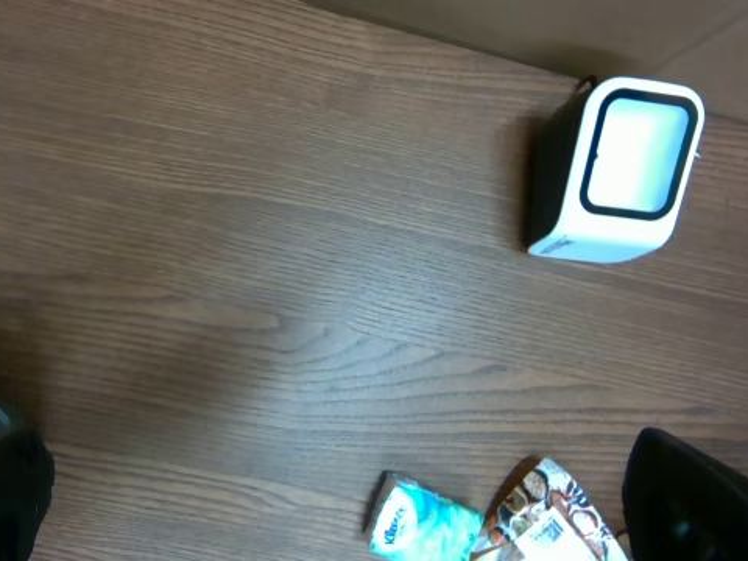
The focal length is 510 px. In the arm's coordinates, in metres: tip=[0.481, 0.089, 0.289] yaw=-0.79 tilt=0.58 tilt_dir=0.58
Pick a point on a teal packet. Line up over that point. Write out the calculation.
Teal packet: at (423, 529)
Where the gripper would land: (257, 367)
Offset right in the picture ≈ 0.118 m
Offset up in the picture ≈ -0.113 m
Picture right, in the arm's axes = (cos(yaw), sin(yaw)) = (cos(-0.79), sin(-0.79)) = (0.704, -0.710)
Picture up, in the arm's axes = (-sin(yaw), cos(yaw)) = (0.710, 0.704)
Move = offset right × picture right + offset up × picture up = 0.118 × (0.704, -0.710) + (-0.113) × (0.710, 0.704) = (0.003, -0.163) m
New position = tip + move = (0.481, 0.089) + (0.003, -0.163) = (0.484, -0.074) m
Distance to move = √(0.003² + (-0.163)²) = 0.163 m
Lined up before the move (within 0.02 m)? 0.163 ≥ 0.02, so no
